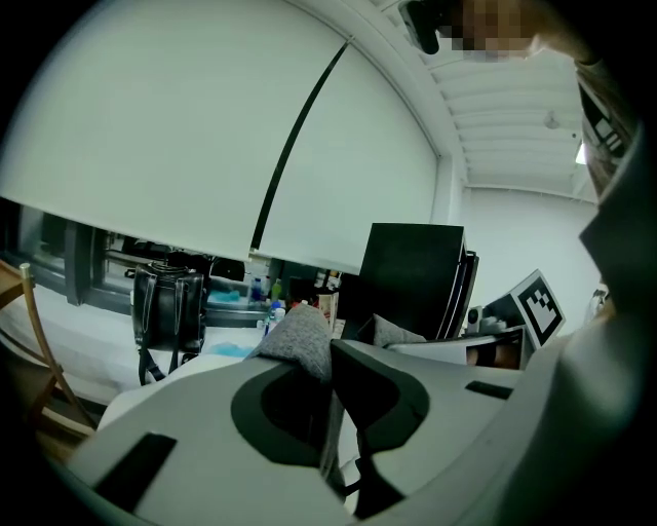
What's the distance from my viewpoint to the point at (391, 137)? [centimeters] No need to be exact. 94 centimeters.
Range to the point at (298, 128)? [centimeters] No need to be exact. 56 centimeters.
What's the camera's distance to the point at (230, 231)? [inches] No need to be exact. 20 inches.
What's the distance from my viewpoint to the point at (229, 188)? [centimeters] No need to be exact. 47 centimeters.
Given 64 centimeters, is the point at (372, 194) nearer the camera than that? No.
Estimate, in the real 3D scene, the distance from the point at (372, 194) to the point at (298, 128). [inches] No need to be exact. 22 inches.
